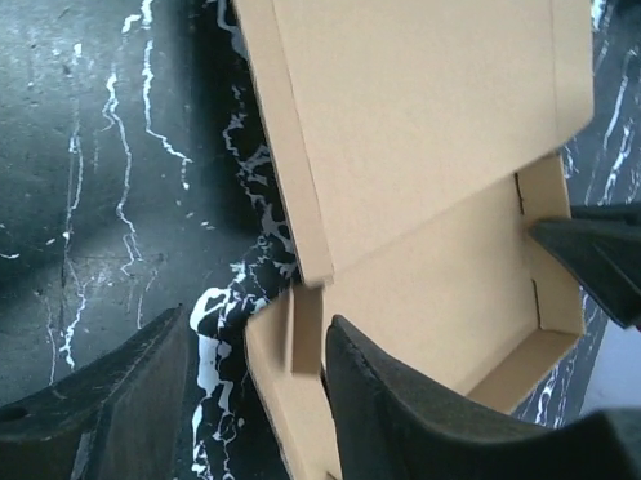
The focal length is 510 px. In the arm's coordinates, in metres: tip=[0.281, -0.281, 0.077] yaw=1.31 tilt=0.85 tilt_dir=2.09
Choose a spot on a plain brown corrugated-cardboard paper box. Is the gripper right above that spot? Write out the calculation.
Plain brown corrugated-cardboard paper box: at (422, 76)
Going straight down, the gripper lands at: (156, 271)
Offset right in the picture ~ 0.121 m
Offset up in the picture ~ 0.073 m
Picture right, in the arm's axes = (cos(yaw), sin(yaw)) = (cos(1.31), sin(1.31)) = (0.258, 0.966)
Picture up, in the arm's axes = (-sin(yaw), cos(yaw)) = (-0.966, 0.258)
Move = offset right * picture right + offset up * picture up = 0.121 * (0.258, 0.966) + 0.073 * (-0.966, 0.258) = (-0.039, 0.136) m
Target = tip + move = (0.281, -0.281) + (-0.039, 0.136) = (0.242, -0.145) m
Distance to move = sqrt((-0.039)**2 + 0.136**2) = 0.141 m
Lined up (within 0.02 m)? 0.141 >= 0.02, so no
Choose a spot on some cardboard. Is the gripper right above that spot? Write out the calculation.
Cardboard: at (396, 57)
Going straight down, the gripper lands at: (156, 271)
Offset right in the picture ~ 0.103 m
Offset up in the picture ~ 0.080 m
Picture right, in the arm's axes = (cos(yaw), sin(yaw)) = (cos(1.31), sin(1.31)) = (0.258, 0.966)
Picture up, in the arm's axes = (-sin(yaw), cos(yaw)) = (-0.966, 0.258)
Move = offset right * picture right + offset up * picture up = 0.103 * (0.258, 0.966) + 0.080 * (-0.966, 0.258) = (-0.051, 0.120) m
Target = tip + move = (0.281, -0.281) + (-0.051, 0.120) = (0.230, -0.161) m
Distance to move = sqrt((-0.051)**2 + 0.120**2) = 0.130 m
Lined up (within 0.02 m)? 0.130 >= 0.02, so no
